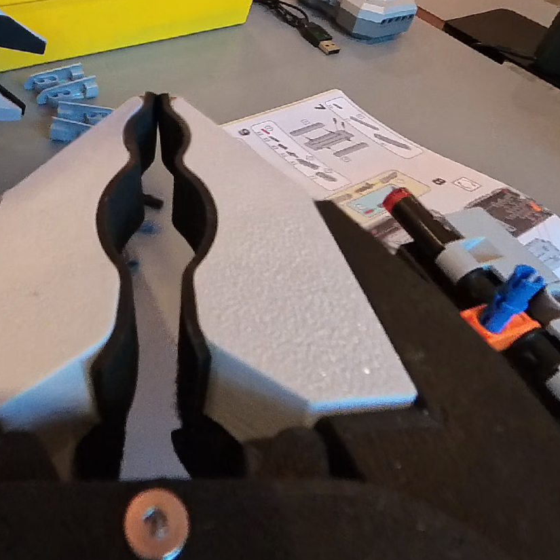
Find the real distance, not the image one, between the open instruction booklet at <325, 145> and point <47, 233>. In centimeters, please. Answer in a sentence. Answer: Point <47, 233> lies at a distance from the open instruction booklet at <325, 145> of about 27.5 centimetres.
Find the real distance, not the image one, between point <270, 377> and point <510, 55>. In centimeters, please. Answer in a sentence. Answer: Point <510, 55> lies at a distance from point <270, 377> of about 49.3 centimetres.
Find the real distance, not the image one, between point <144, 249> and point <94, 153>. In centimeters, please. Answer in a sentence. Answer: Point <94, 153> lies at a distance from point <144, 249> of about 16.2 centimetres.
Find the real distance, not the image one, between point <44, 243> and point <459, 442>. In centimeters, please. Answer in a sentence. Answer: Point <459, 442> lies at a distance from point <44, 243> of about 6.1 centimetres.
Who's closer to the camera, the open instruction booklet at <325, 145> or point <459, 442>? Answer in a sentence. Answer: Comparing how far the open instruction booklet at <325, 145> and point <459, 442> are from the camera, the nearer is point <459, 442>.
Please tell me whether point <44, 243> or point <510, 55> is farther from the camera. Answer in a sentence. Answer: In this photo, of point <44, 243> and point <510, 55>, the more distant one is point <510, 55>.
